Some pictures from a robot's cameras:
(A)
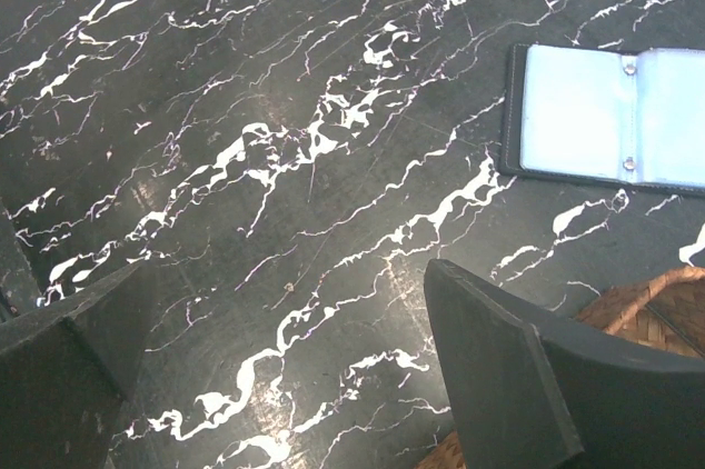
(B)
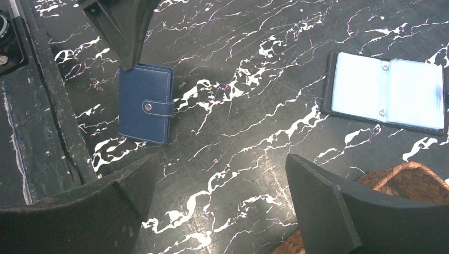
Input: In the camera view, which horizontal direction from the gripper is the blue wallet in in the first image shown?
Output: right
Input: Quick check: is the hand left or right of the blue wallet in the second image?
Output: right
